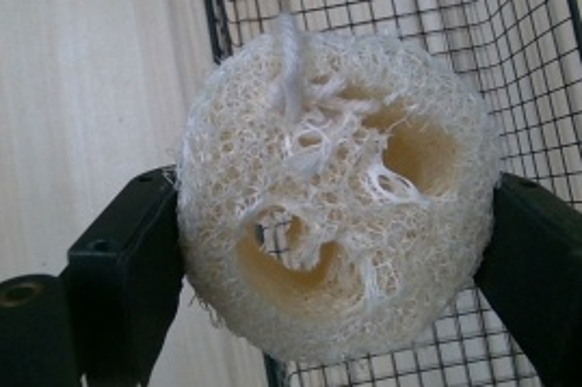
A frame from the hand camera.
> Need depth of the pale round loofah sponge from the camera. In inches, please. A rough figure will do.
3 inches
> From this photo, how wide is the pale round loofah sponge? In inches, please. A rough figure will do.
2 inches
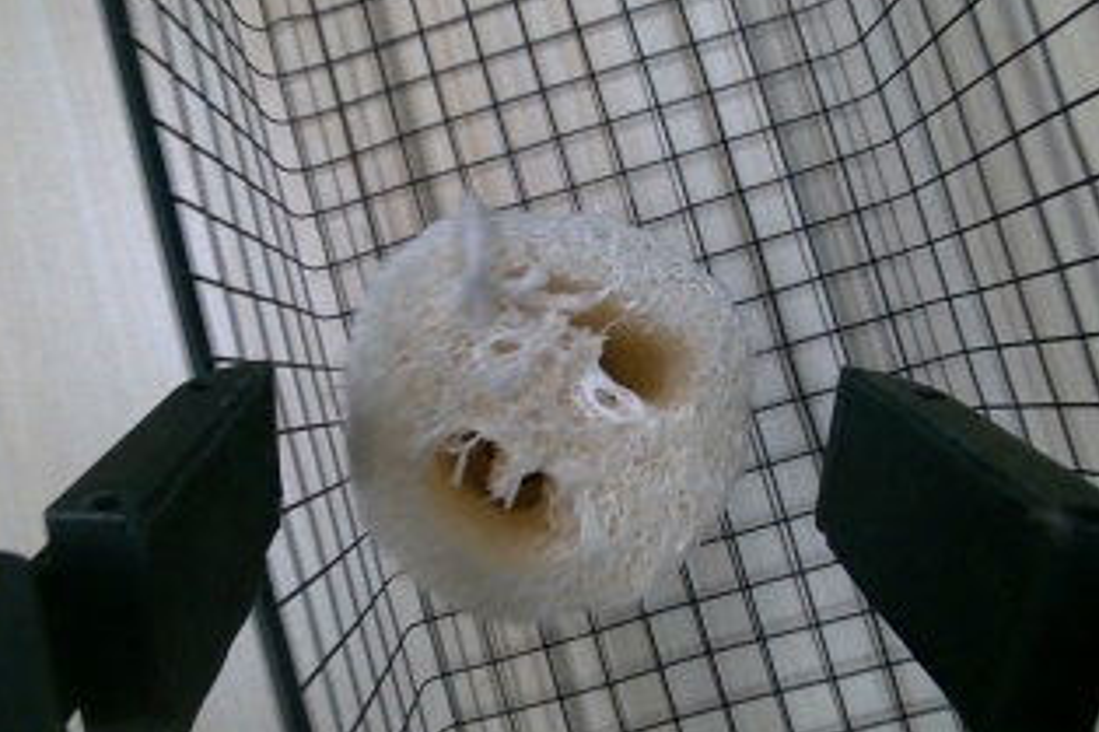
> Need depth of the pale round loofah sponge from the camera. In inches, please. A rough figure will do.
4 inches
